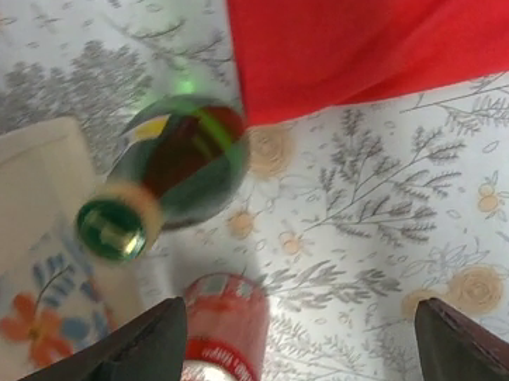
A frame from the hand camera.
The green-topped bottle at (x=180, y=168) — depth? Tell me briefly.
Roughly 0.239 meters.
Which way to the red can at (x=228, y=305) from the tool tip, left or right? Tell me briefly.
Easy: left.
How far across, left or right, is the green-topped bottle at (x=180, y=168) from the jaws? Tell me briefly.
Just about 0.053 meters to the left.
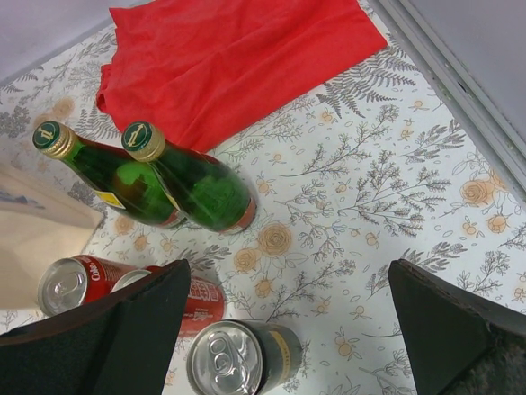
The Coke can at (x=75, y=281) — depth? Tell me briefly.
Roughly 0.314 meters.
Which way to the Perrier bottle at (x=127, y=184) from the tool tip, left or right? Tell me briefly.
Easy: left.
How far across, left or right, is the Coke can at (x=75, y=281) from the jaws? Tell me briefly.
Just about 0.194 meters to the left.
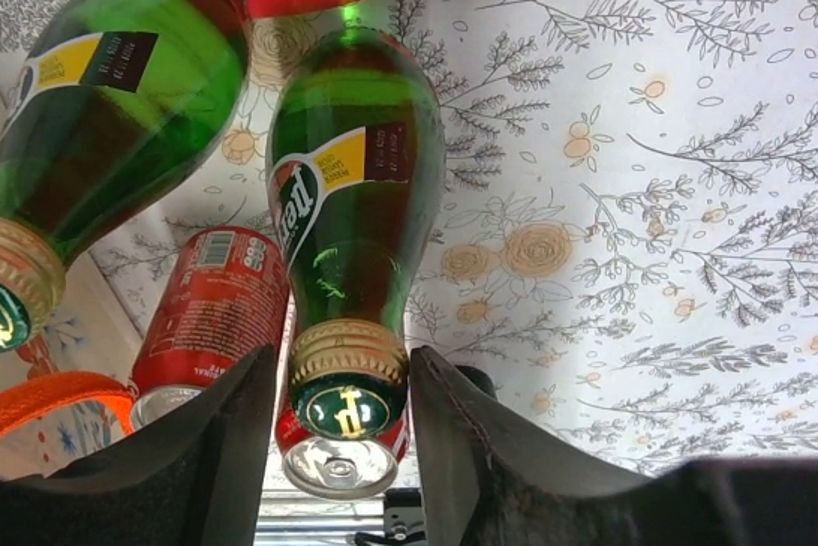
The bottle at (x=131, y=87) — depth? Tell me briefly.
Roughly 0.162 meters.
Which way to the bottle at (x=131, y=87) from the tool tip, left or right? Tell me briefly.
Easy: left.
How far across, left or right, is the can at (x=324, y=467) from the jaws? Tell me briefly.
Just about 0.009 meters to the left.
